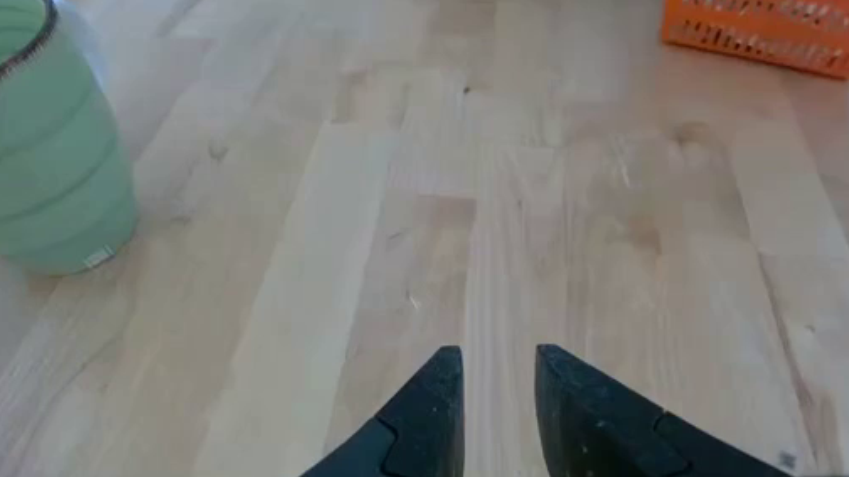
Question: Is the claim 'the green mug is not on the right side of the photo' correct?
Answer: yes

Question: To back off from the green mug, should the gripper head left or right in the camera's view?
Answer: right

